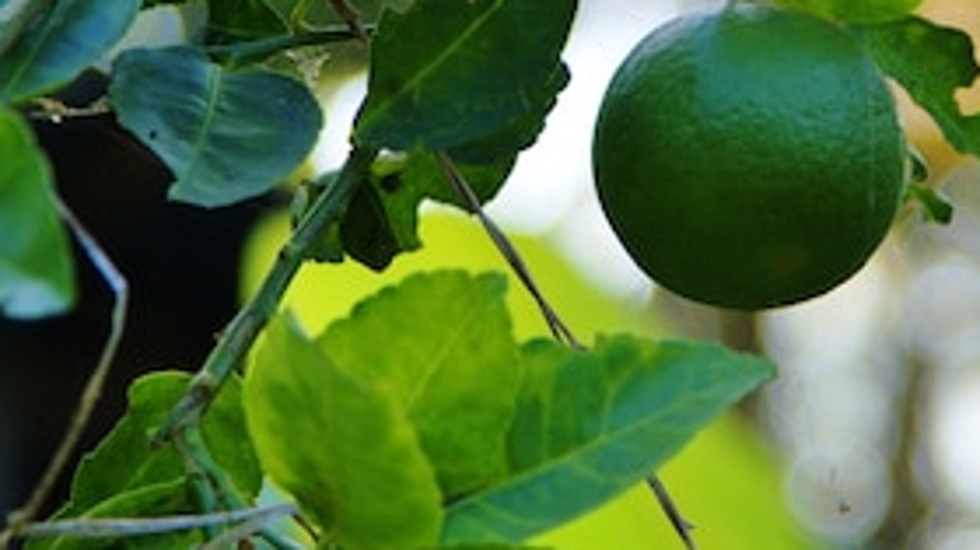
Prompt: open gripper how much for the green lime seen at (750, 155)?
Response: 5.2 cm

Prompt: From this vantage point, how far off is the twig seen at (85, 390)?
Response: 47.4 cm

